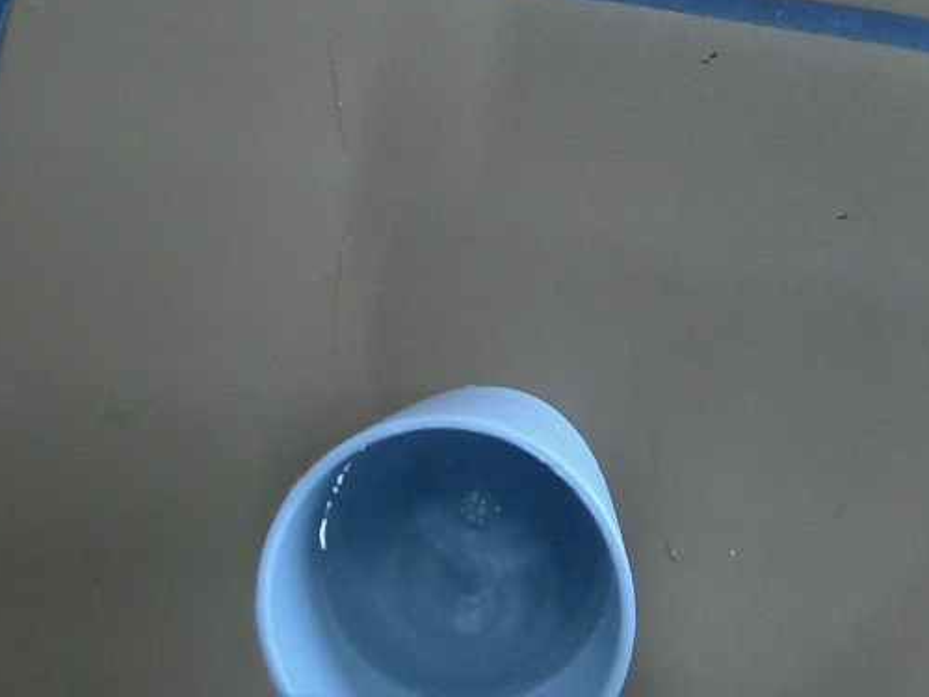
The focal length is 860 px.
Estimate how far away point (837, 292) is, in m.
0.27
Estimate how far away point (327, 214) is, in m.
0.28
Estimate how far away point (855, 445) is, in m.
0.27
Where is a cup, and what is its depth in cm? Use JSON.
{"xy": [444, 558], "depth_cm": 25.7}
